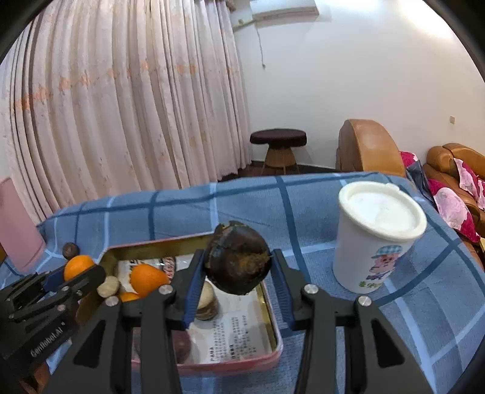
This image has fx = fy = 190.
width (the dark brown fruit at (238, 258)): 3.9 cm.
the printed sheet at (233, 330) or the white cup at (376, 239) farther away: The printed sheet.
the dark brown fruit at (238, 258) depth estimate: 9.9 cm.
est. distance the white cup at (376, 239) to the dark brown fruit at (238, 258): 11.0 cm.
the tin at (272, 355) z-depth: 9.1 cm.
